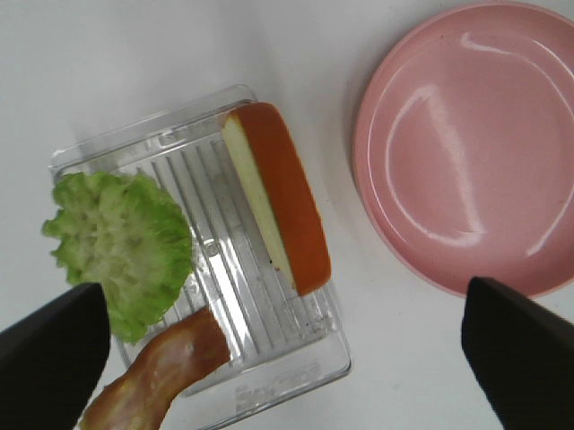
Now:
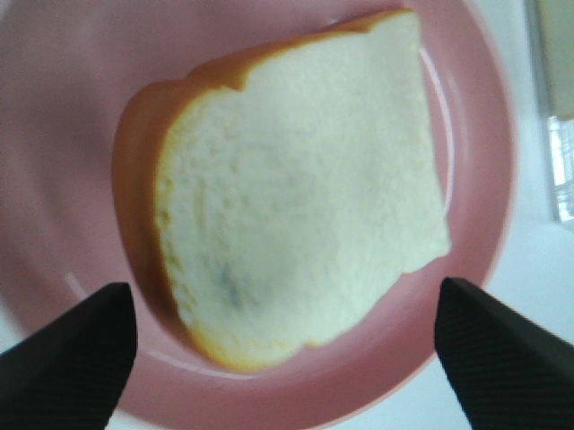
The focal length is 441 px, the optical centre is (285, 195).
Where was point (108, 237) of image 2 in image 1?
[384, 184]
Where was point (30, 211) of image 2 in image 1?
[355, 166]
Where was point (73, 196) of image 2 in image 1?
[371, 161]
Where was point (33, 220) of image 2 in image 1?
[356, 170]
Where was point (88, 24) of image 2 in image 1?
[382, 79]
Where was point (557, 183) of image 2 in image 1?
out of view
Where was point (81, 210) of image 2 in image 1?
[374, 168]
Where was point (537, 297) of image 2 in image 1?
out of view
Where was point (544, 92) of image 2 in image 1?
out of view
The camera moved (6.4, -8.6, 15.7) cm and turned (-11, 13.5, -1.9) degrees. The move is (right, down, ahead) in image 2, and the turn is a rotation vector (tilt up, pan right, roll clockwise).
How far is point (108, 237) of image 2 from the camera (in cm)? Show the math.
In image 1: (384, 184)
Lens distortion: small
With the camera's turn undone = (384, 184) rotated by (11, -13.5, 1.9) degrees = (281, 100)
Parallax in x = 281 − 108 = 173 px
Pixels from centre = 281 − 285 = -4 px
Depth = (focal length × move right − pixels from centre × move ahead) / parallax = (441 × 6.4 − (-4) × 15.7) / 173 = (2822.4 − (-62.8)) / 173 = 2885.2 / 173 = 16.7 cm
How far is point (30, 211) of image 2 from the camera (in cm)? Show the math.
In image 1: (355, 166)
Lens distortion: small
With the camera's turn undone = (355, 166) rotated by (11, -13.5, 1.9) degrees = (253, 80)
Parallax in x = 253 − 30 = 223 px
Pixels from centre = 253 − 285 = -32 px
Depth = (focal length × move right − pixels from centre × move ahead) / parallax = (441 × 6.4 − (-32) × 15.7) / 223 = (2822.4 − (-502.4)) / 223 = 3324.8 / 223 = 14.9 cm
